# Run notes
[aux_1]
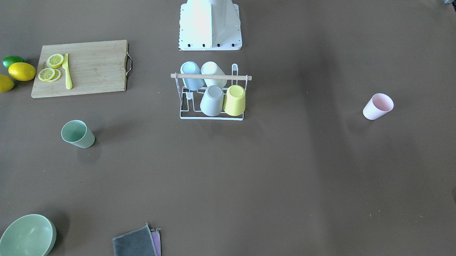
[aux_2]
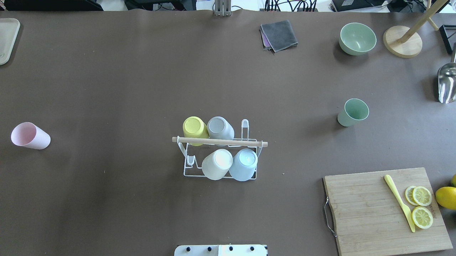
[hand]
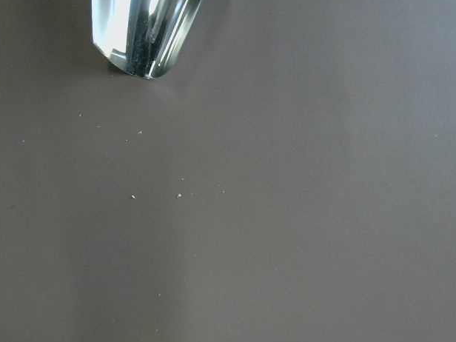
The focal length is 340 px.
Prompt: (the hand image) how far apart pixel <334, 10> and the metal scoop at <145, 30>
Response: Around 158 mm.

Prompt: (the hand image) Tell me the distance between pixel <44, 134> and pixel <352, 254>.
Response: Around 284 mm.

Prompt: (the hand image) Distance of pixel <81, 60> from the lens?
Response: Around 294 mm.

